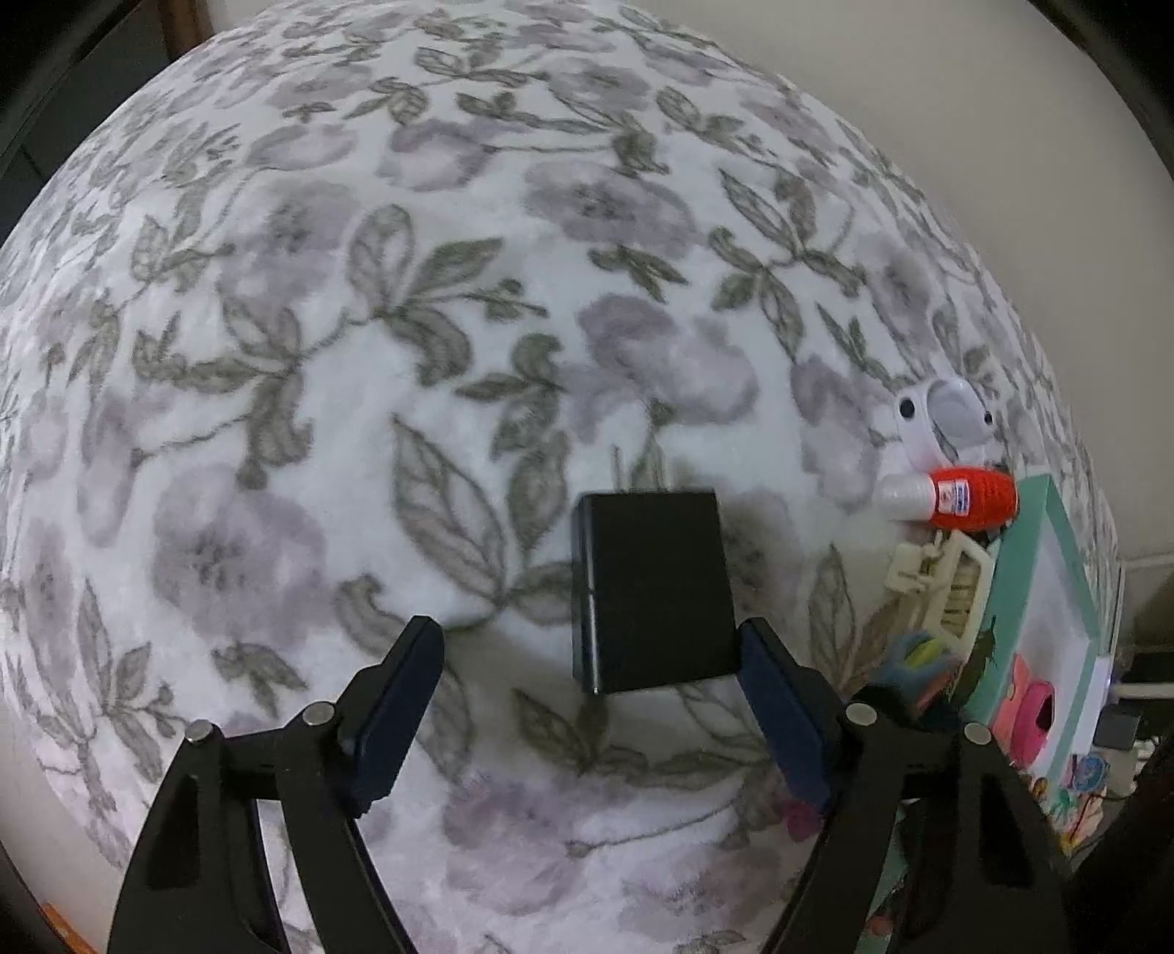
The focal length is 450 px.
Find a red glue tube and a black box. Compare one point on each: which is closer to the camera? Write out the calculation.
Red glue tube: at (952, 498), depth ≈ 14.1 cm
Black box: at (654, 604), depth ≈ 10.8 cm
Comparison: 10.8 < 14.1
Closer: black box
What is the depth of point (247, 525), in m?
0.114
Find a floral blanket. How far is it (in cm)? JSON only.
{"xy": [385, 282], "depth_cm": 13.4}
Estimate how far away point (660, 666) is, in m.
0.104
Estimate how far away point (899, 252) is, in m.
0.184
